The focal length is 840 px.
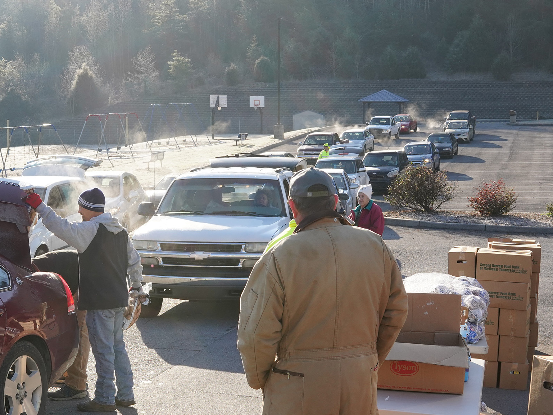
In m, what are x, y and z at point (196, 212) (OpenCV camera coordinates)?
(-1.10, 0.07, 11.47)

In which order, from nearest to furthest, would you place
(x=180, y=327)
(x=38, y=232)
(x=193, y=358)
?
(x=193, y=358) → (x=180, y=327) → (x=38, y=232)

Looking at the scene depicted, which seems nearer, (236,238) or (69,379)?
(69,379)

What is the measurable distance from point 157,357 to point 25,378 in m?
2.65

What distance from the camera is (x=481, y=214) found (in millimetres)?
21924

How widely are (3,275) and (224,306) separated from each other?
18.4 ft

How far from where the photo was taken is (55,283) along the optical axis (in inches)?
253

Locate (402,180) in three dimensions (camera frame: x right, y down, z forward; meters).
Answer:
(3.40, -0.73, 22.75)

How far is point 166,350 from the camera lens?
348 inches

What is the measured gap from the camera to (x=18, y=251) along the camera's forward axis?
6.68 meters

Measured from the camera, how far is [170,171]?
108ft

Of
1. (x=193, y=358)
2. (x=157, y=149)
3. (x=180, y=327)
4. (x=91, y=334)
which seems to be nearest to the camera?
(x=91, y=334)

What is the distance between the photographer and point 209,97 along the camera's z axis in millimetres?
77210

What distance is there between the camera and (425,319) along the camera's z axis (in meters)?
5.11

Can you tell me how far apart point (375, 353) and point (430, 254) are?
12076 millimetres

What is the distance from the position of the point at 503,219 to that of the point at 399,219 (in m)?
2.61

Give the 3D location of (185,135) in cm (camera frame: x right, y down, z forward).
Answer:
(-694, -548, 6320)

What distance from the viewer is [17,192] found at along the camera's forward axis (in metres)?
6.61

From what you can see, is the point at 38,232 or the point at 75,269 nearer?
the point at 75,269

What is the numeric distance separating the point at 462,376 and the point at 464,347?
0.53 ft

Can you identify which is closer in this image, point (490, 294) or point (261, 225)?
point (490, 294)

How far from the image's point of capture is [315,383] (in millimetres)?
3564

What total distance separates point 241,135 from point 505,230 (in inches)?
1332
